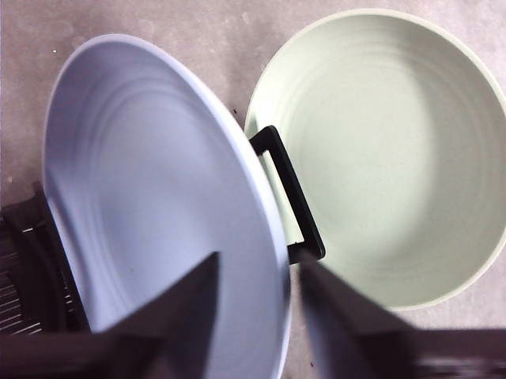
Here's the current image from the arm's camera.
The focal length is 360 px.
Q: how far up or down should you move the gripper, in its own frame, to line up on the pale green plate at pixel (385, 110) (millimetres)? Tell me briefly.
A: Approximately 37 millimeters up.
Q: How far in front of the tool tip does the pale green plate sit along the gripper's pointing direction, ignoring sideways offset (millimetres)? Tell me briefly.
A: Estimated 136 millimeters.
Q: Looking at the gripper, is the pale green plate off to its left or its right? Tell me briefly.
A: Right, judging by the image.
